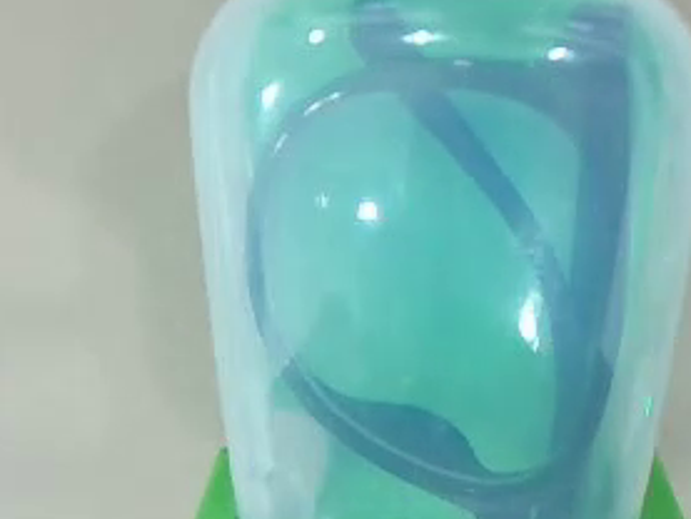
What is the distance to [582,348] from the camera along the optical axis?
0.361 feet

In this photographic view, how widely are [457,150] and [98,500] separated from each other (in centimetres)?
16.9

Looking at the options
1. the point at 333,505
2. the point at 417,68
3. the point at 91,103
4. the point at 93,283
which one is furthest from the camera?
the point at 93,283

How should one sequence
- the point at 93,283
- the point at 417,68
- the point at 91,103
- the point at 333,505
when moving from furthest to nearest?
1. the point at 93,283
2. the point at 91,103
3. the point at 333,505
4. the point at 417,68

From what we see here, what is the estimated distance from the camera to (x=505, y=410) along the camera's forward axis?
0.114m

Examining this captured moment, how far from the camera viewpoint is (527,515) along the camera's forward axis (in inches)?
4.70

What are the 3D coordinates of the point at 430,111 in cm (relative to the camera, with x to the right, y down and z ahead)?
(1.0, -1.7, 10.3)

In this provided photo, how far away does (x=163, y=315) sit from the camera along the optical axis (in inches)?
7.87

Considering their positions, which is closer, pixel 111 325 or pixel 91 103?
pixel 91 103

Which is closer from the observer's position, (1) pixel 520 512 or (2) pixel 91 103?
(1) pixel 520 512

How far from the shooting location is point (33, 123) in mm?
182

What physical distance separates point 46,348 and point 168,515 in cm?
5.6

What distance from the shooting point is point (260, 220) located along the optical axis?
11.3 centimetres

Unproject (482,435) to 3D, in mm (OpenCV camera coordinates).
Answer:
(18, 23, 116)

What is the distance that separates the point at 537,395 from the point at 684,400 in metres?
0.092

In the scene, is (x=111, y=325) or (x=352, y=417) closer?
(x=352, y=417)

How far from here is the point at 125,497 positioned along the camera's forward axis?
22.9 centimetres

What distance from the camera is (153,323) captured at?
0.201 m

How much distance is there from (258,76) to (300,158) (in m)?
0.011

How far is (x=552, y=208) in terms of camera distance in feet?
0.343

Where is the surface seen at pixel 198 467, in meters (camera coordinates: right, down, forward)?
(-0.037, 0.051, 0.220)

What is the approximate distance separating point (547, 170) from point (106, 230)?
0.117 meters

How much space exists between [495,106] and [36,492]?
187mm
